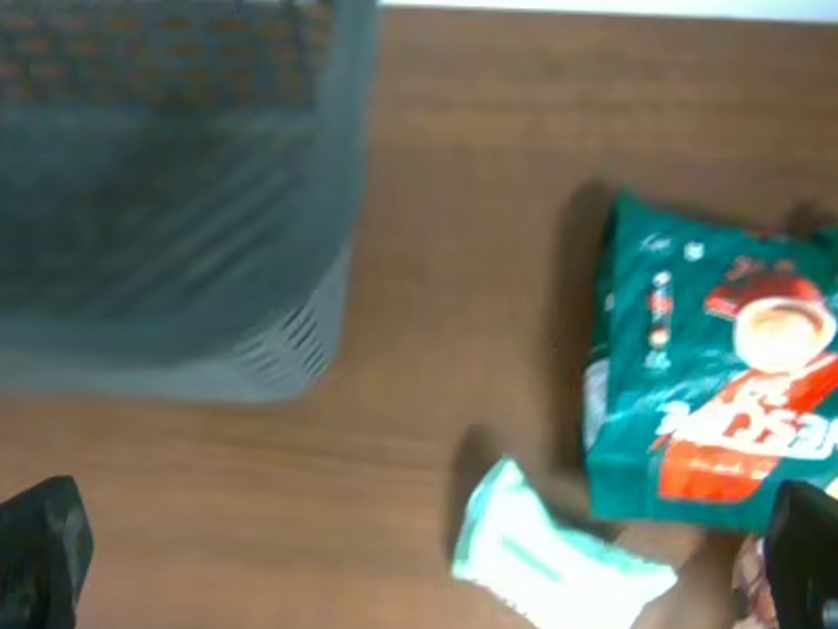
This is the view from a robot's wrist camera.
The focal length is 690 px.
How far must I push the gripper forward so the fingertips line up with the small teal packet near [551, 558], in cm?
22.1

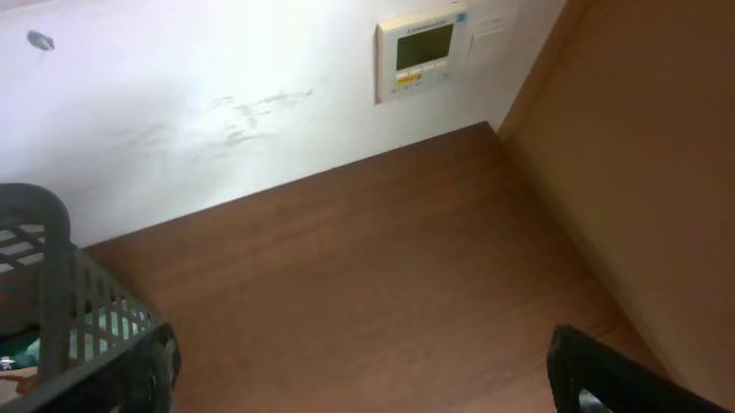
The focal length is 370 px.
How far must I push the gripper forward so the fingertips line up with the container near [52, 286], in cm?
15.5

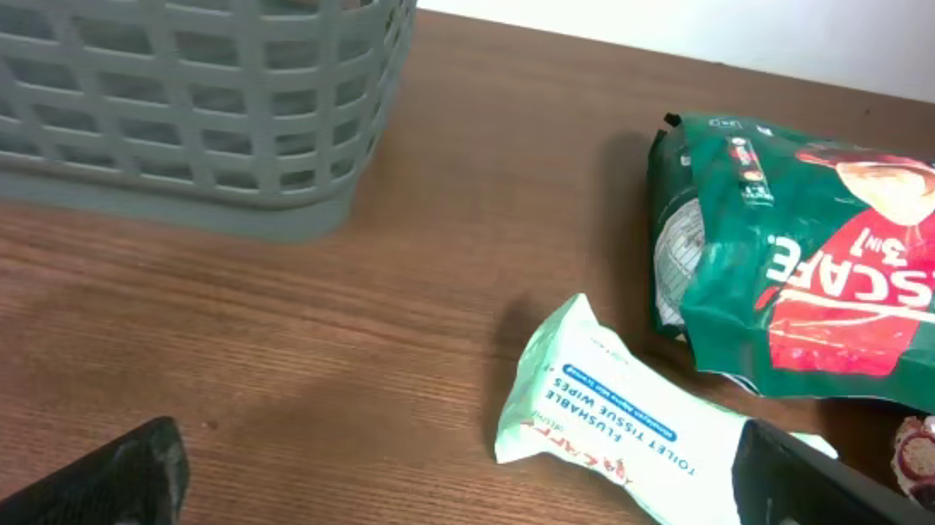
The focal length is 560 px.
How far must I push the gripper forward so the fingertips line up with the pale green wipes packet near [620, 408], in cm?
9.8

